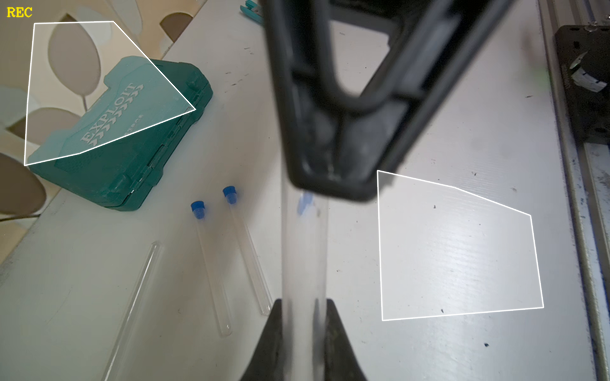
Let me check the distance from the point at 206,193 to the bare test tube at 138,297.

14 cm

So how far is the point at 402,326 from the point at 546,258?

16 cm

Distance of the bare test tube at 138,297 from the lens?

26 cm

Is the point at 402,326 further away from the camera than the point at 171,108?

Nope

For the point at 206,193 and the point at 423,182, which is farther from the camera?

The point at 206,193

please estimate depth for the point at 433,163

27 cm

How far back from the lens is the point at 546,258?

21 cm

